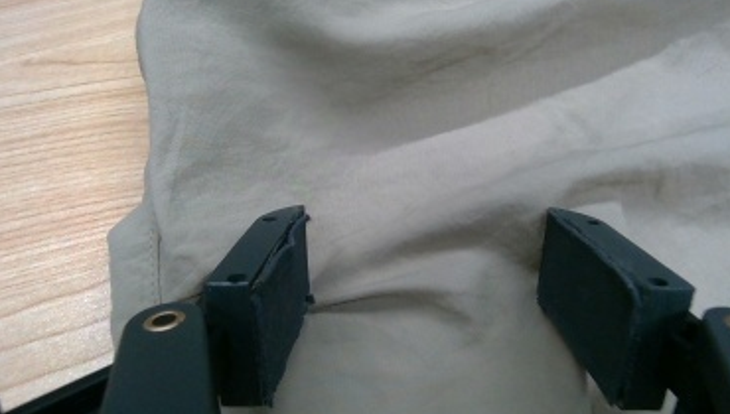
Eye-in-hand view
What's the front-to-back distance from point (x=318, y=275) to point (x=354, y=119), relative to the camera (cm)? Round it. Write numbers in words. three centimetres
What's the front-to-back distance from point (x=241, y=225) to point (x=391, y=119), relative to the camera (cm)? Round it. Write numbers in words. two centimetres
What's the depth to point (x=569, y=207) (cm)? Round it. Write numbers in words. ten centimetres
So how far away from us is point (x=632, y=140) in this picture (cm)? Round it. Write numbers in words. eleven centimetres
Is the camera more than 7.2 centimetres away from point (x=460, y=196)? yes
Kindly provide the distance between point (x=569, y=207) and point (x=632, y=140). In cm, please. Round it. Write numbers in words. three centimetres
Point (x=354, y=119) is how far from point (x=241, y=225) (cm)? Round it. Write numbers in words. four centimetres
